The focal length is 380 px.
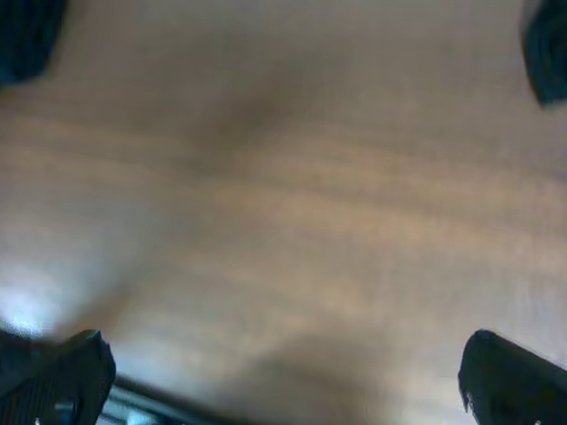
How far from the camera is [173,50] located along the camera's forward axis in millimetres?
566

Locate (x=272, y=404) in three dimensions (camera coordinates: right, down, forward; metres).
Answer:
(-0.012, 0.202, 0.403)

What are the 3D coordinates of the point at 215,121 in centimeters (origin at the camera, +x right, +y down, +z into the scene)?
(-9.1, -12.3, 51.5)

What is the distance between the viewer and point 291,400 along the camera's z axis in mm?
400

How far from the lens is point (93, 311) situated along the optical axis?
19.09 inches

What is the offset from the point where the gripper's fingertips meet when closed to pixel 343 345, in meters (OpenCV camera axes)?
(0.063, 0.105, 0.308)

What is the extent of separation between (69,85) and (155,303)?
38.4cm

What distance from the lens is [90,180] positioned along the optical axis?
541mm

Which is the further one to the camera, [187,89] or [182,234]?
[187,89]

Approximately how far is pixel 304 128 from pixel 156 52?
0.272 metres

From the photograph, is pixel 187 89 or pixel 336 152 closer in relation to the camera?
pixel 336 152

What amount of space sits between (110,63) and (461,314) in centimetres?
59.5

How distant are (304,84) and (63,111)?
1.242ft

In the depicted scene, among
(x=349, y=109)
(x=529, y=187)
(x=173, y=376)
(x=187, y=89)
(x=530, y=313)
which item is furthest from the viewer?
(x=187, y=89)

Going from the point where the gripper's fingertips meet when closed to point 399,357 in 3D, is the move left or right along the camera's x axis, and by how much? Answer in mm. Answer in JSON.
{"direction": "right", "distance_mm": 117}

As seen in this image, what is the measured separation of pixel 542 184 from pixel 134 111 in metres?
0.526

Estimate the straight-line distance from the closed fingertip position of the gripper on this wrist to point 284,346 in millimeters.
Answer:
340

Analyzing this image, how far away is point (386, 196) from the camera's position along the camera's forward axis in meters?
0.432

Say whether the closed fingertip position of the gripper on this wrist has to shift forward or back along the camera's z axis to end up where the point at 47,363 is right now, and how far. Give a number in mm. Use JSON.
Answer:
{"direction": "back", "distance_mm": 21}

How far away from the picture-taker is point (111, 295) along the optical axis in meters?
0.484

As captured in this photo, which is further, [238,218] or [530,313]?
[238,218]

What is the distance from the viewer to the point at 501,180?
1.337 feet

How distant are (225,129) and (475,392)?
461mm

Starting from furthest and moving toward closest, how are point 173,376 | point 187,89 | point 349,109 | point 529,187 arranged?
point 187,89 → point 349,109 → point 173,376 → point 529,187

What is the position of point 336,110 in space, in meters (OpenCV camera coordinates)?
(0.065, -0.127, 0.475)

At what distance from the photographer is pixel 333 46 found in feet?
1.642

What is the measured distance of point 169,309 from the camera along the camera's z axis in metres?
0.460
